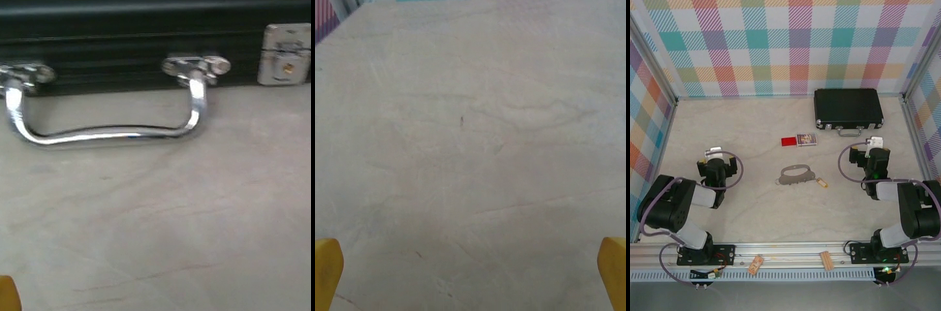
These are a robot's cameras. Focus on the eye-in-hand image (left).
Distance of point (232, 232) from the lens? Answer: 18.8 centimetres
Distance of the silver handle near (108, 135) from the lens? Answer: 22.2 centimetres
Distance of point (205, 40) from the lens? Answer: 21.1 centimetres
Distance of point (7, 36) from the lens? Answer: 21.0 centimetres
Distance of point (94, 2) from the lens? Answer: 20.2 centimetres
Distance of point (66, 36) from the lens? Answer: 21.1 centimetres
